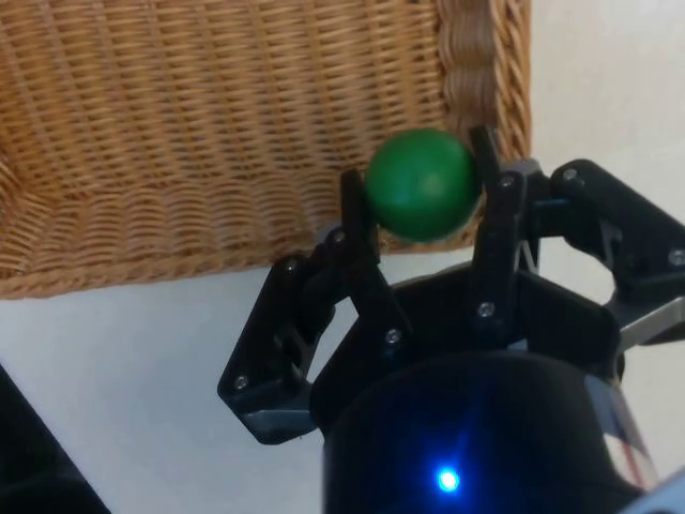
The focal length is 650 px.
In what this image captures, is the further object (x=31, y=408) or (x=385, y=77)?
(x=31, y=408)

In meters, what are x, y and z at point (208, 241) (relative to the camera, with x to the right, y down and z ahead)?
(-0.070, -0.014, 0.332)

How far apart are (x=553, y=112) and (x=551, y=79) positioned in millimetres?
18

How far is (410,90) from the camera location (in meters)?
0.330

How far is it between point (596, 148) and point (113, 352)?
32.6 centimetres

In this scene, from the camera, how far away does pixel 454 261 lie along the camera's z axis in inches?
15.49

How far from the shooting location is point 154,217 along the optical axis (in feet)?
1.144

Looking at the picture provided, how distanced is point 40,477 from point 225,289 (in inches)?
50.70

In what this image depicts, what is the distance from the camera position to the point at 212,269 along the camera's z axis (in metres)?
0.325

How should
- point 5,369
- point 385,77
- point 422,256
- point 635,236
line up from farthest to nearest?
1. point 5,369
2. point 422,256
3. point 385,77
4. point 635,236

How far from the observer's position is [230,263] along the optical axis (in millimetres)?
325

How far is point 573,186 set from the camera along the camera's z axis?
185mm

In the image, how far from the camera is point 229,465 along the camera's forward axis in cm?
49.8

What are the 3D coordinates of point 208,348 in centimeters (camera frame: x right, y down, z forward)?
(-9.1, 5.3, 43.5)

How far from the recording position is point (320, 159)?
0.350m

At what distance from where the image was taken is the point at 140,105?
33.8cm

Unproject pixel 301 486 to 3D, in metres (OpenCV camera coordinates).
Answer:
(-0.034, 0.170, 0.511)

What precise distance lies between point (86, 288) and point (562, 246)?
26.8 centimetres

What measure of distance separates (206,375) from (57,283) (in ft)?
0.466

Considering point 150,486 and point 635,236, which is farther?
point 150,486

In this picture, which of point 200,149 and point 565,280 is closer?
point 200,149

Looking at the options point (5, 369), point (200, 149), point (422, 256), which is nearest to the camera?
point (200, 149)

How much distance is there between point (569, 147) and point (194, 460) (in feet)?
1.139
